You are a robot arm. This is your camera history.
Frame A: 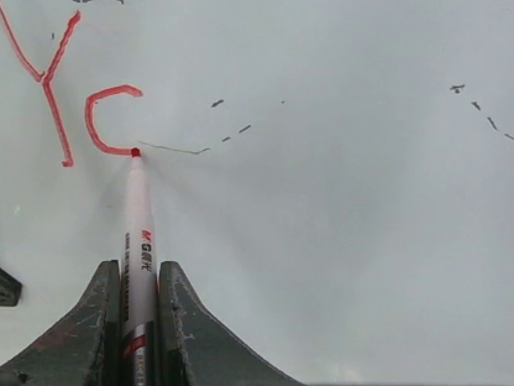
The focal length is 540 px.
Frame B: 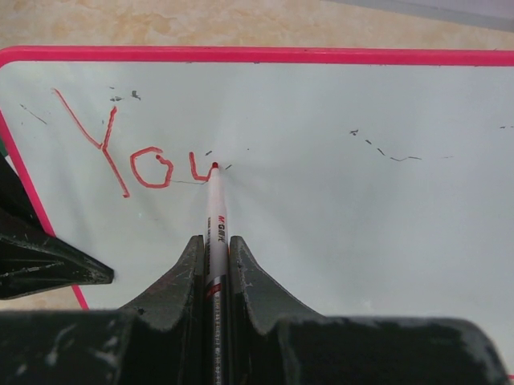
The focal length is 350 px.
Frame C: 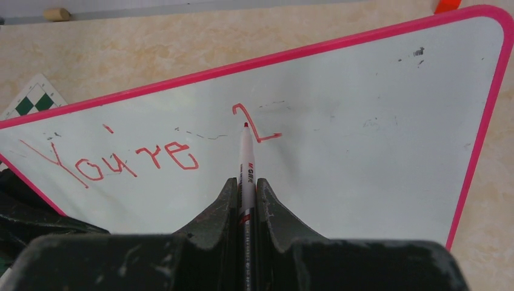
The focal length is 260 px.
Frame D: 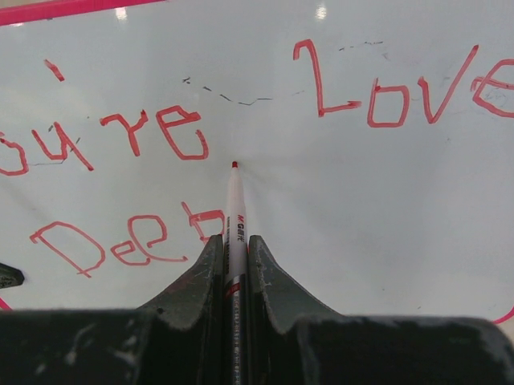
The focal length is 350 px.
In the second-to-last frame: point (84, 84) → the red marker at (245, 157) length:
527 mm.
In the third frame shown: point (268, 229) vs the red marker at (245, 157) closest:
Point (268, 229).
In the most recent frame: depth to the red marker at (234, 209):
156 mm.
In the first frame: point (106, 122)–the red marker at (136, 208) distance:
37 mm.
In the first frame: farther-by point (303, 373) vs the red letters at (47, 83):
105 mm.
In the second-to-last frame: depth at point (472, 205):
336 mm.
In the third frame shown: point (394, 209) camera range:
260 mm.
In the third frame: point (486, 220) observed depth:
329 mm.
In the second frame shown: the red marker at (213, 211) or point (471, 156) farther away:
Point (471, 156).
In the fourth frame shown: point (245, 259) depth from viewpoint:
109 mm.
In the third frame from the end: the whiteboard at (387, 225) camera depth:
214 mm.
